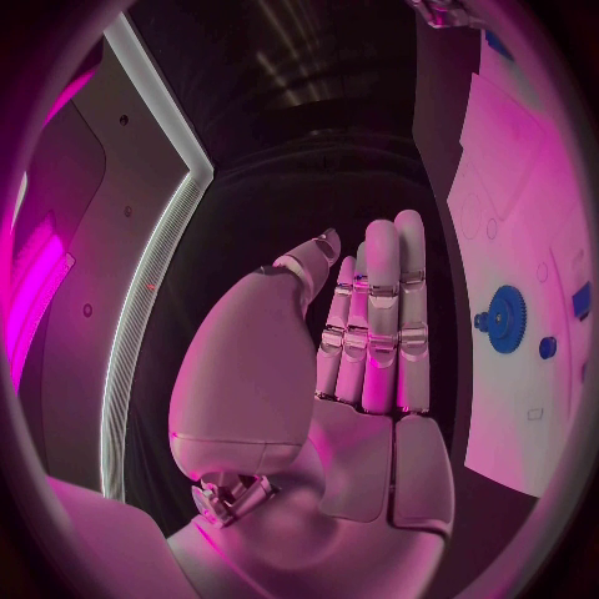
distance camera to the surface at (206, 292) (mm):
762
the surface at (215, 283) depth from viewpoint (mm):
751
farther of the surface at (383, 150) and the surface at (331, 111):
surface at (331, 111)
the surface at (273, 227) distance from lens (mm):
706
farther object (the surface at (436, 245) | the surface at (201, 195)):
surface at (201, 195)
